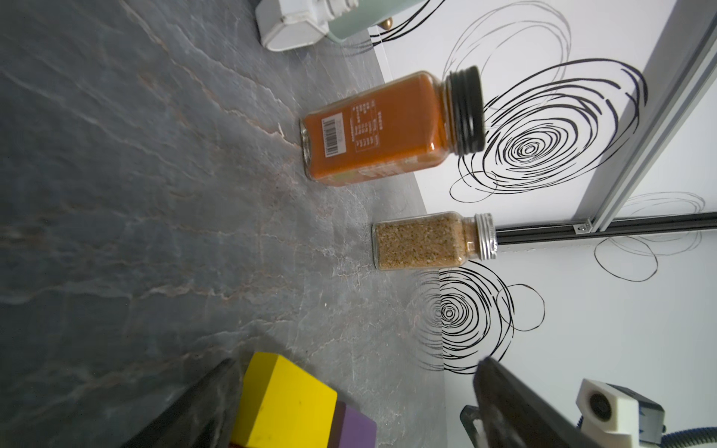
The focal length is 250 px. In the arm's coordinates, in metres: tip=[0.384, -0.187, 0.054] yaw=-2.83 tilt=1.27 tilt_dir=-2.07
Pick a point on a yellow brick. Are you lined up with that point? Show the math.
Yellow brick: at (283, 403)
Where the gripper would land if lowered vertically: (282, 359)
Error right in the image ≈ 0.003 m
Error up in the image ≈ -0.016 m
Image right, in the arm's axes = (cos(yaw), sin(yaw)) = (cos(-2.83), sin(-2.83)) = (-0.952, -0.307)
Image up, in the arm's axes = (-sin(yaw), cos(yaw)) = (0.307, -0.952)
Move = error right * image right + error up * image up = 0.003 * (-0.952, -0.307) + (-0.016) * (0.307, -0.952) = (-0.008, 0.014) m
Target = tip + move = (0.384, -0.187) + (-0.008, 0.014) = (0.376, -0.173) m
Distance to move = sqrt((-0.008)^2 + 0.014^2) = 0.016 m
Lined up (within 0.02 m)? 0.016 < 0.02, so yes
